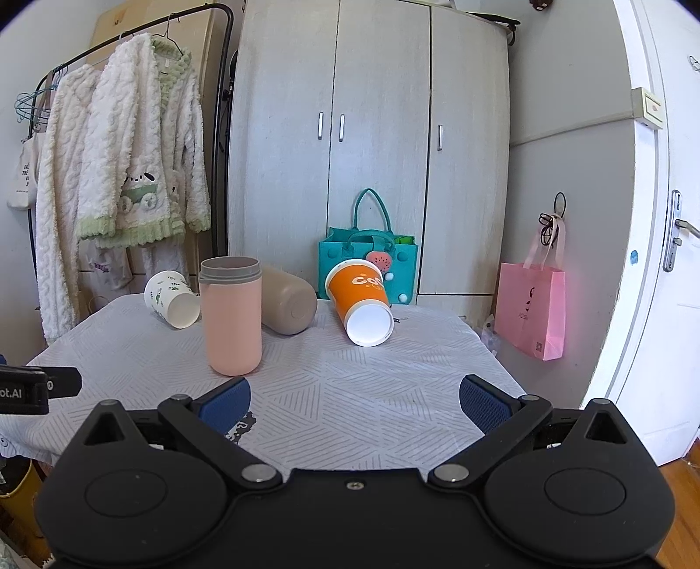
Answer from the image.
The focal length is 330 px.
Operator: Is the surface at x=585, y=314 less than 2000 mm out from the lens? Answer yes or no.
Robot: yes
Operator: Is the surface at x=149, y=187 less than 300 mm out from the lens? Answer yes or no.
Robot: no
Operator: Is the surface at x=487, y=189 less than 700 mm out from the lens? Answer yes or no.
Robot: no
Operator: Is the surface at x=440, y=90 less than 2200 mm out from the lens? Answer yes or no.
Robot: yes
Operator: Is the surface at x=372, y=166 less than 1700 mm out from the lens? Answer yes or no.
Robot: yes
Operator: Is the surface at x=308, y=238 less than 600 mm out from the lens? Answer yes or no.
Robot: no
